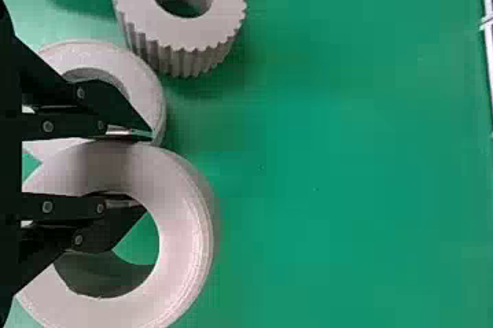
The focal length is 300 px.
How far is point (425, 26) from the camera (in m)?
0.40
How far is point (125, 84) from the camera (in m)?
0.21
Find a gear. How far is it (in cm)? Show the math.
Position in the image: (183, 44)
Edges: (127, 38), (234, 38)
Apparent size = 234 − 127 = 107 px
Real size ≈ 8.6 cm
Distance from the camera = focal length × real size / apparent size = 300 × 8.6 / 107 = 24.1 cm
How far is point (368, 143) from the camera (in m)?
0.34
